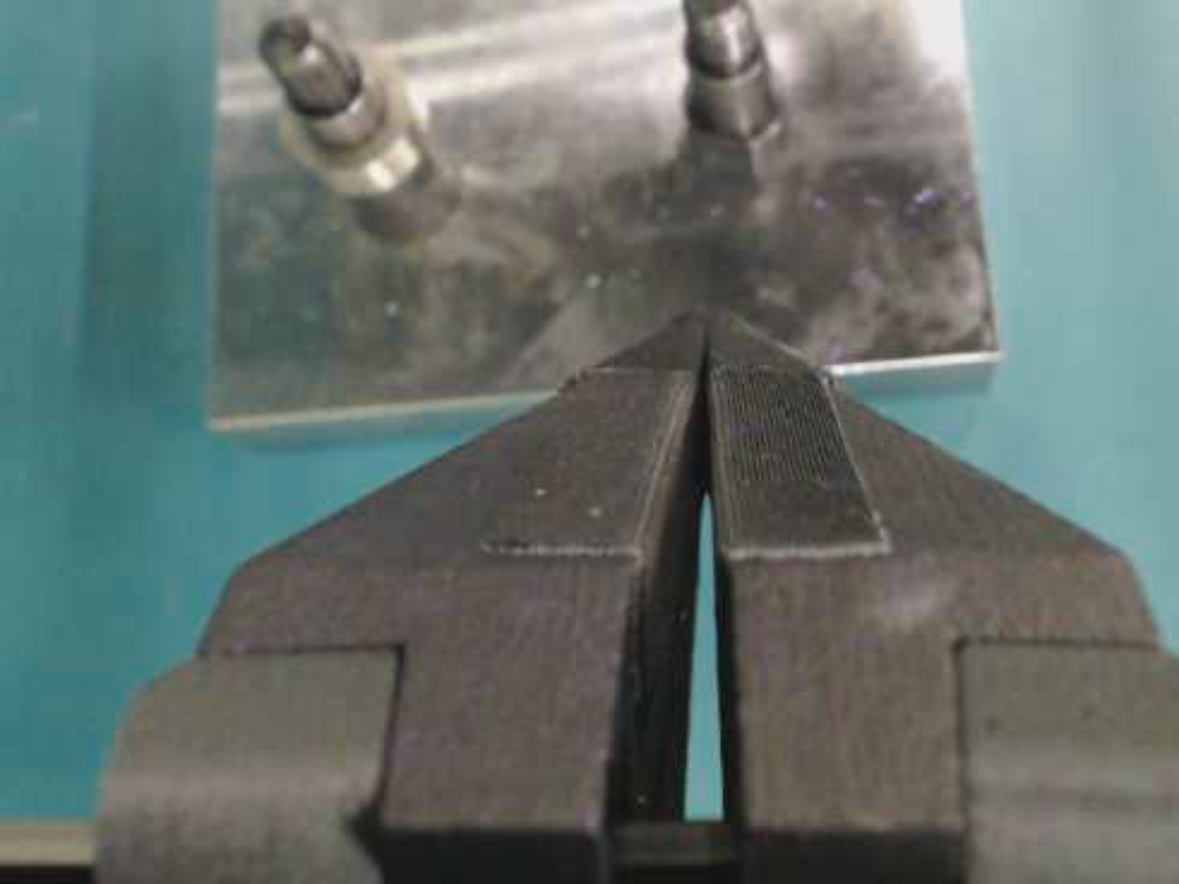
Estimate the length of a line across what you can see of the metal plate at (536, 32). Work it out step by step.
True size ~ 14.8 cm
Edge pixels: (215, 191), (971, 122)
Size in the image = sqrt((971 - 215)**2 + (191 - 122)**2) = 759 px
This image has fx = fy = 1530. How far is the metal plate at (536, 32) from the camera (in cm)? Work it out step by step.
Depth = focal length * true size / size in the image = 1530 * 14.8 / 759 = 29.8 cm
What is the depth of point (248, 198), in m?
0.299
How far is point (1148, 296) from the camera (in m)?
0.303
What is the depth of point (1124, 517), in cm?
29.2
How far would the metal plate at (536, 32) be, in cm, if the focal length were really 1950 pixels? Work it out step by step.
Depth = focal length * true size / size in the image = 1950 * 14.8 / 759 = 38.0 cm
